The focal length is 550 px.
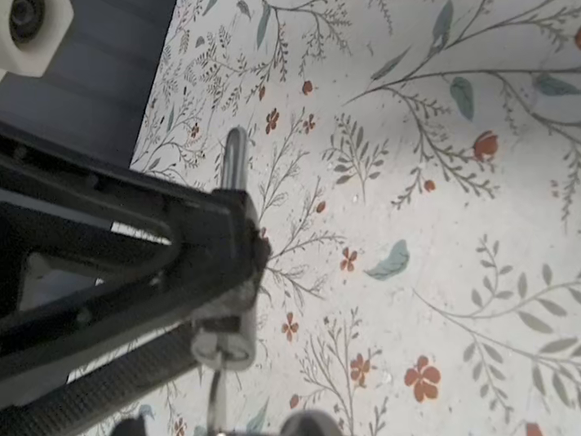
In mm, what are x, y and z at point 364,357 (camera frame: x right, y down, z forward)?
(31, 58, 272)

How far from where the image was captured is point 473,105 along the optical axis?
0.817 ft

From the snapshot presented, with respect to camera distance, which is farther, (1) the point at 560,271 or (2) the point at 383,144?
(2) the point at 383,144

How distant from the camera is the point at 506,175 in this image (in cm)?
23.0

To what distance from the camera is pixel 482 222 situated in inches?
9.25

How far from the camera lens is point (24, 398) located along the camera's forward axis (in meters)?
0.097

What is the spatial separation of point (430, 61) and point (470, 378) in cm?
13.6

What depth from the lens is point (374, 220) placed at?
28.4 centimetres

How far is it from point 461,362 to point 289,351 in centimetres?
11.0

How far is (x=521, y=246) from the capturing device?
22.1 centimetres

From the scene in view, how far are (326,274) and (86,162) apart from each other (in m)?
0.211

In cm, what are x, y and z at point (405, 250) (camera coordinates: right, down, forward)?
(5.0, 1.1, 26.4)

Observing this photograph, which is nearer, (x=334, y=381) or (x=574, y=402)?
(x=574, y=402)

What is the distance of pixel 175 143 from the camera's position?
0.521 m

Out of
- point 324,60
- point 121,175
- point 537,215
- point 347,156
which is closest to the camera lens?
point 121,175

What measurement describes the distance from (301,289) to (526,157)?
0.461ft

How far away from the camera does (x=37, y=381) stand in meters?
0.094

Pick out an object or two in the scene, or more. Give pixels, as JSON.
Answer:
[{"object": "key ring", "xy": [215, 397]}]
